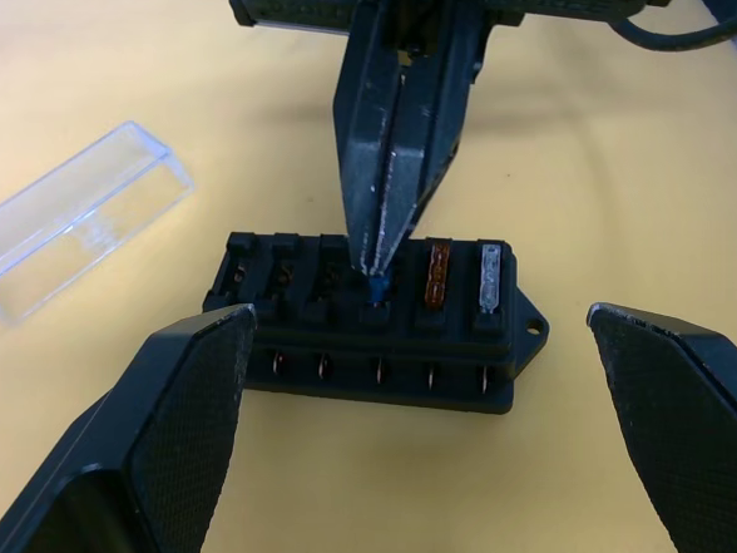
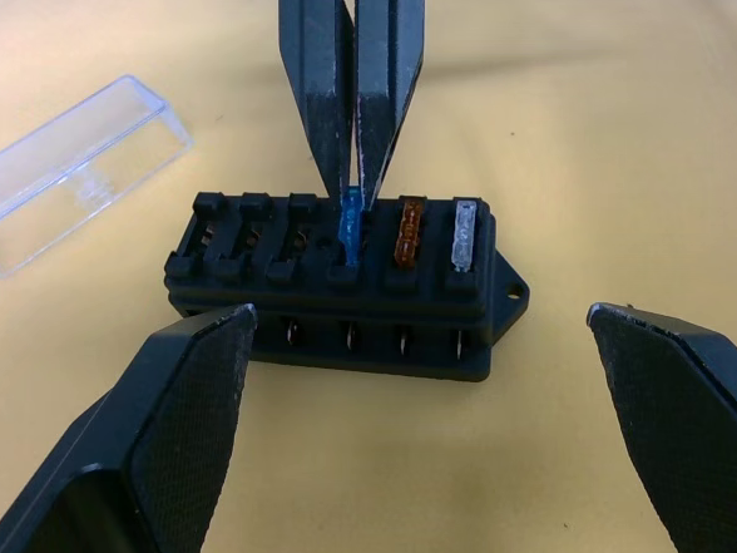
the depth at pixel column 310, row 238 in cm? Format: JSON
{"estimate_cm": 13.6}
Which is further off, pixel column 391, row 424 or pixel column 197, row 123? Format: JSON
{"estimate": "pixel column 197, row 123"}
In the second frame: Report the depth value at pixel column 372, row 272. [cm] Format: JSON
{"estimate_cm": 12.5}
